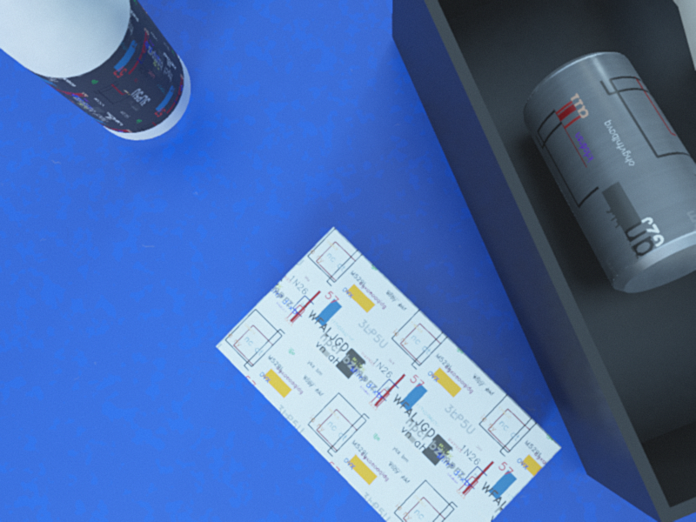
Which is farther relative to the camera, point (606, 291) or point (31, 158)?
point (31, 158)

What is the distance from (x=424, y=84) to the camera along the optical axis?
1.382ft

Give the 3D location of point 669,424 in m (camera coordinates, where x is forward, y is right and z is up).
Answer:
(0.421, 0.191, -0.098)

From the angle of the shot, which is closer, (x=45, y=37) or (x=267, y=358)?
(x=45, y=37)

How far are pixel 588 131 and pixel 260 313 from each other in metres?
0.20

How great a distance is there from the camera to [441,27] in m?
0.34

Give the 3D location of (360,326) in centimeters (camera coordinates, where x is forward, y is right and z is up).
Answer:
(38.3, 0.7, -3.6)

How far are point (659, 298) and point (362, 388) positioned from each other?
0.19m

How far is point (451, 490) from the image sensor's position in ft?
1.22

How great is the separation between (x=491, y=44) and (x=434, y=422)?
24.3 cm

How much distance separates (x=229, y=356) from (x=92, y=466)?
136 mm

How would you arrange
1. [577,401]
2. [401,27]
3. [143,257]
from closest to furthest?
1. [577,401]
2. [401,27]
3. [143,257]

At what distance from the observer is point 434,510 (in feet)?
1.21

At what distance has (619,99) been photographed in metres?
0.37

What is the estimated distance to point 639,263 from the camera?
0.35m

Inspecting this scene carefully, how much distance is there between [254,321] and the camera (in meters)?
0.39

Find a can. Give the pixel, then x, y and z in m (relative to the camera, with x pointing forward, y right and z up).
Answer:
[618,169], at (0.362, 0.138, 0.047)

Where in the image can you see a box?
(385, 392)

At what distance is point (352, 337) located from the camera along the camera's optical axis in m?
0.38
